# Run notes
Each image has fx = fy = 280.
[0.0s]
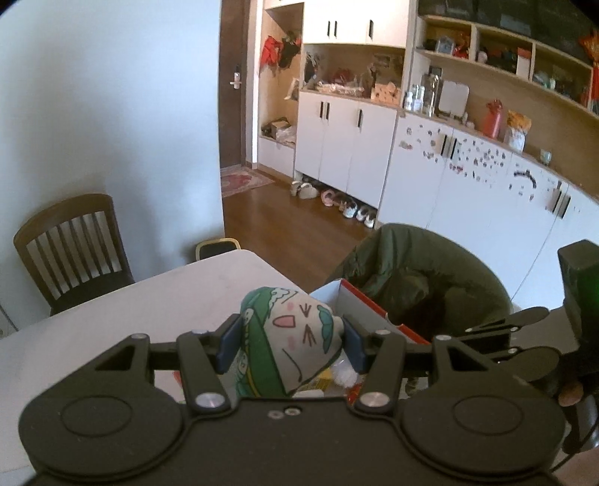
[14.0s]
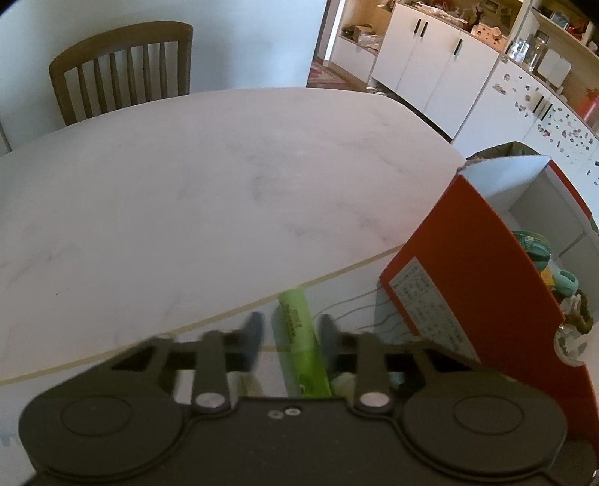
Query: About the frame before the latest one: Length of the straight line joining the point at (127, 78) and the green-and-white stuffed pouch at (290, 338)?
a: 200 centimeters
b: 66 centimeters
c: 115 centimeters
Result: c: 115 centimeters
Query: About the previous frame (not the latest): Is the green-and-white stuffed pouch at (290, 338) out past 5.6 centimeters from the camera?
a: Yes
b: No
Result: a: Yes
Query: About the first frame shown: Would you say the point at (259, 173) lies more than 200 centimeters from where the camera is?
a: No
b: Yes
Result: b: Yes
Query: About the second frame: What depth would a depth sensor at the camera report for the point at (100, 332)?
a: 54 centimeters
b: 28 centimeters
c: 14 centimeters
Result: c: 14 centimeters
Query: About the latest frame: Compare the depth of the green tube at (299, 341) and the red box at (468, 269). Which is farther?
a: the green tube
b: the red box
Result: a: the green tube
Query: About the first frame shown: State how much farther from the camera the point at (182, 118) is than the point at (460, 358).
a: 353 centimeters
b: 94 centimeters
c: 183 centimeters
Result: b: 94 centimeters
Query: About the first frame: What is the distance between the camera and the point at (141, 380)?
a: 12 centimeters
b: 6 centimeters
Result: b: 6 centimeters
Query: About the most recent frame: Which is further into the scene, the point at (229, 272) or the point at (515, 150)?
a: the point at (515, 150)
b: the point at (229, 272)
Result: a: the point at (515, 150)
